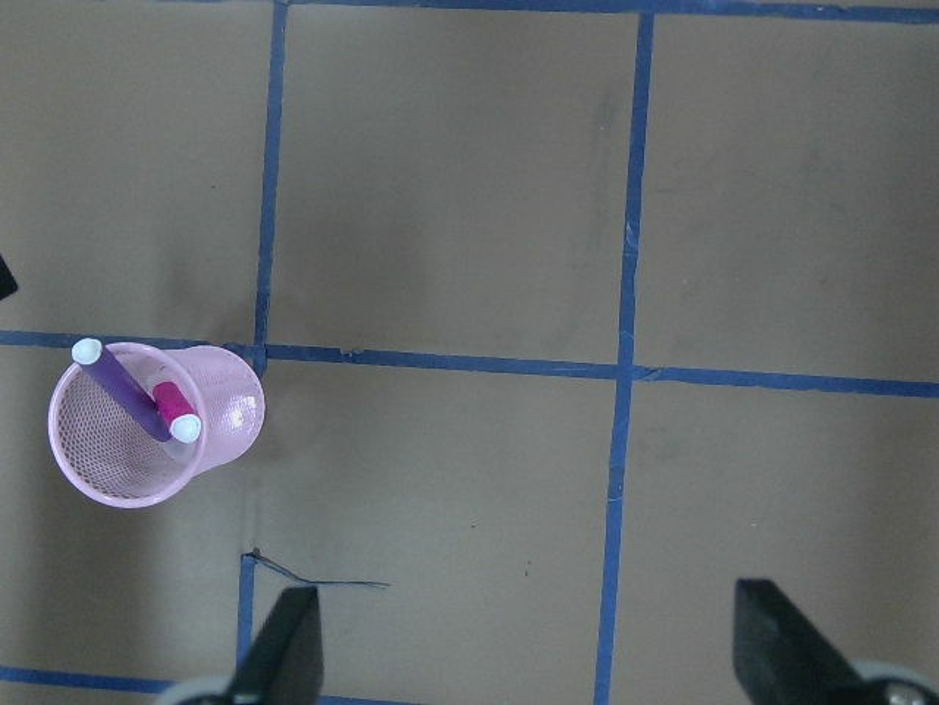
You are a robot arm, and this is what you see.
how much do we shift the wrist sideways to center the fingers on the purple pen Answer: 179 millimetres left.
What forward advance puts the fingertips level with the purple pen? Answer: Roughly 141 millimetres.
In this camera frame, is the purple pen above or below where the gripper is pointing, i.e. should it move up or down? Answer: Up.
